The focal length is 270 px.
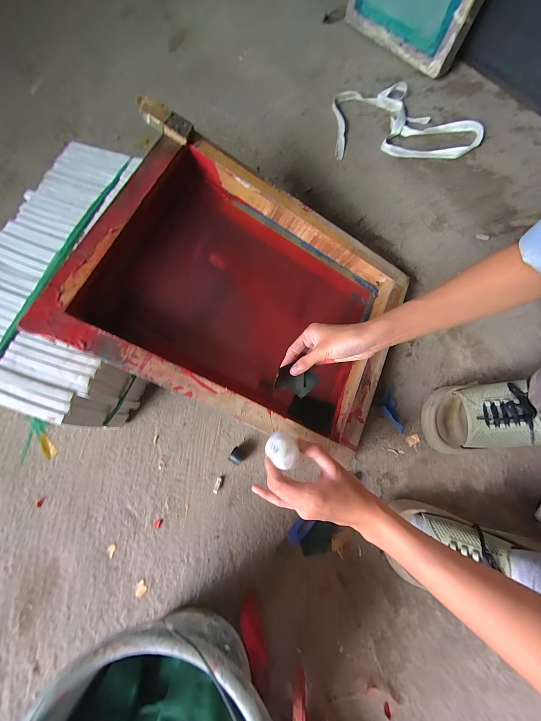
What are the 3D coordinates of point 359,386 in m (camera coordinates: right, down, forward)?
(0.141, 0.042, 0.424)

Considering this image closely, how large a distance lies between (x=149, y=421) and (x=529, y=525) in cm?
61.8

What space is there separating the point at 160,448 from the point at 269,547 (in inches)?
8.99

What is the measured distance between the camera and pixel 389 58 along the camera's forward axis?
2.417 ft

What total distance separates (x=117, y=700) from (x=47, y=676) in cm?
18.1

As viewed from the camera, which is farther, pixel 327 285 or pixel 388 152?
pixel 388 152

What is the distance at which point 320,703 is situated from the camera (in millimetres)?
341

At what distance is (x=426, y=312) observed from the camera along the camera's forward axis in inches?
12.15

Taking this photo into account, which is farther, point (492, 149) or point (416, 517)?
point (492, 149)

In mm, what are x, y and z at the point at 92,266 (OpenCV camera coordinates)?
(-219, -115, 327)

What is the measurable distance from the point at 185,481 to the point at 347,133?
0.84 m

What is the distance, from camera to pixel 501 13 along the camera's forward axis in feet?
2.01

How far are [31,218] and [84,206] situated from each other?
8.5cm

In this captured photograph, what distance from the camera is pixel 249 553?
0.39 meters

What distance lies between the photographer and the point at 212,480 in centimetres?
42.5

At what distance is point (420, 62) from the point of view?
714 mm

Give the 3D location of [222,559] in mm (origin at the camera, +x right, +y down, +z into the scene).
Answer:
(-70, 293, 392)

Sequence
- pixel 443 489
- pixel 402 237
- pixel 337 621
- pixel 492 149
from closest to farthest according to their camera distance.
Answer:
1. pixel 337 621
2. pixel 443 489
3. pixel 402 237
4. pixel 492 149

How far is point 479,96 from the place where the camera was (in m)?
0.67

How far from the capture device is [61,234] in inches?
16.28

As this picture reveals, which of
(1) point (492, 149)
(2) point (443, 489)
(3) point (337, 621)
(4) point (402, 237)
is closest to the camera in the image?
(3) point (337, 621)

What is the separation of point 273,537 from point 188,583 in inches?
5.34

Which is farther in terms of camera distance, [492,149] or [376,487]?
[492,149]
